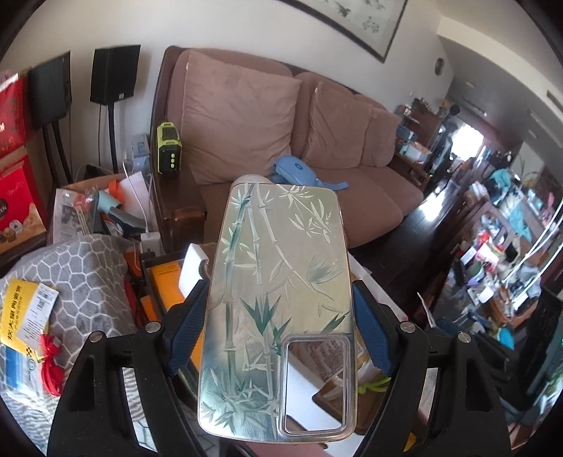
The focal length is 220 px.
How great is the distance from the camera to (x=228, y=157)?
0.758 metres

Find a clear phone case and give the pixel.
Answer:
(278, 313)

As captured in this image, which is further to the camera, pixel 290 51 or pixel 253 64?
pixel 290 51

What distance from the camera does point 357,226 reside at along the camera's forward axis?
0.913 meters

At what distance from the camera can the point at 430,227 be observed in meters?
2.156

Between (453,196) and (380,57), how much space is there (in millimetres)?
3317

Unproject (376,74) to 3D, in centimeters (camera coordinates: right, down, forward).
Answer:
(83.8, -131.5, 140.6)

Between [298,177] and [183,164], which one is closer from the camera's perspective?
[183,164]

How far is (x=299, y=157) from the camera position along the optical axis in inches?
44.73

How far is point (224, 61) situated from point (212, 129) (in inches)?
12.53

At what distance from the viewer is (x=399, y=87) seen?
1.709 metres

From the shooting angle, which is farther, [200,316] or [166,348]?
[200,316]

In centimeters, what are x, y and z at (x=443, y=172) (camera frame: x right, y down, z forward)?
(337.3, -110.3, 345.0)

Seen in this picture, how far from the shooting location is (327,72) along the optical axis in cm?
116.8

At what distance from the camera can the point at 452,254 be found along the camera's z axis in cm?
121.8

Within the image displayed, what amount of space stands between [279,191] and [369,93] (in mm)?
1964

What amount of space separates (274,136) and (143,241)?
0.669 meters

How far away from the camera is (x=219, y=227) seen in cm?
62.2
